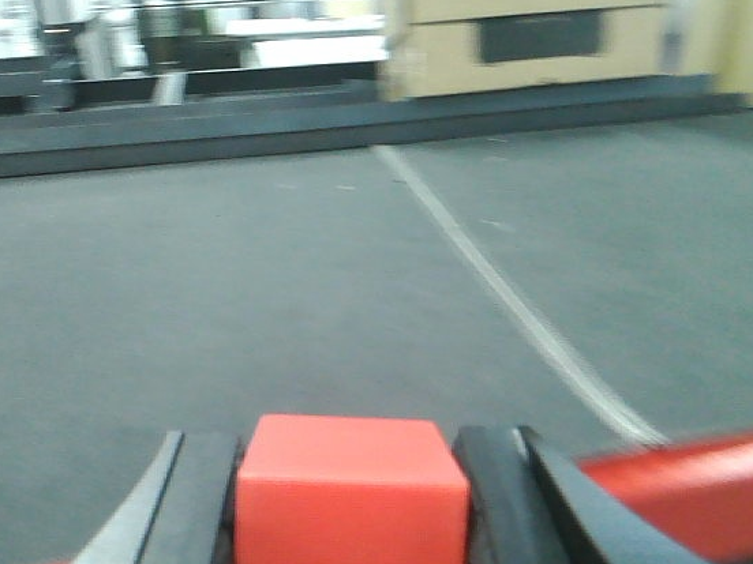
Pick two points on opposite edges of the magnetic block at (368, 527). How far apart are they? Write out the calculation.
True size ≈ 3.1 cm
Edge pixels: (235, 527), (467, 527)
Size in pixels = 467 − 235 = 232 px
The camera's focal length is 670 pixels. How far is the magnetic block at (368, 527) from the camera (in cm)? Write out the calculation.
Distance = focal length × true size ÷ size in pixels = 670 × 3.1 ÷ 232 = 9.0 cm
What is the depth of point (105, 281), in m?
0.772
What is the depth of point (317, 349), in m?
0.637
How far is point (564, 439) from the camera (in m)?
0.514
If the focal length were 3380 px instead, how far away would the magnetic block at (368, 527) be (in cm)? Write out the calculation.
Distance = focal length × true size ÷ size in pixels = 3380 × 3.1 ÷ 232 = 45.2 cm
